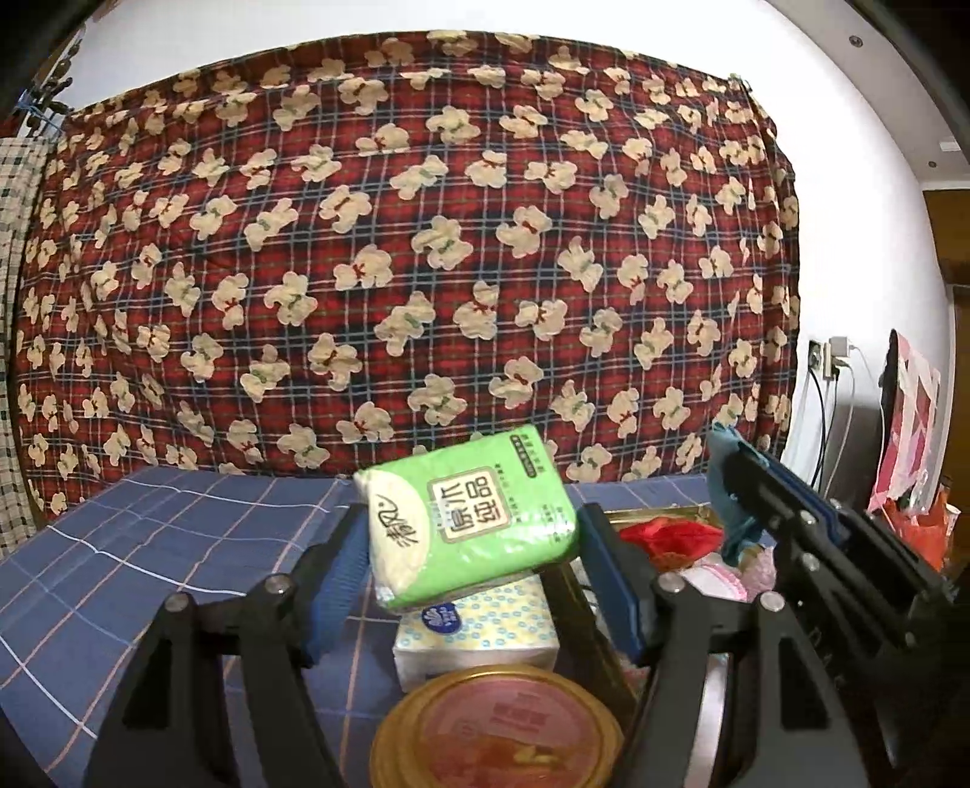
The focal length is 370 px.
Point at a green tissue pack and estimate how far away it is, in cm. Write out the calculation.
Location: (466, 518)
Endpoints: (370, 543), (566, 492)
Apparent size = √((566 - 370)² + (543 - 492)²) = 203 px
Actual size ≈ 6.5 cm
Distance from the camera = focal length × actual size / apparent size = 370 × 6.5 / 203 = 11.8 cm
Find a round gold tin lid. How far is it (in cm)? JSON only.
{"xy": [510, 726], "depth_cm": 12.0}
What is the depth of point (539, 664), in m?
0.17
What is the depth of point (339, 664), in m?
0.20
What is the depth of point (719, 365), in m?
0.55
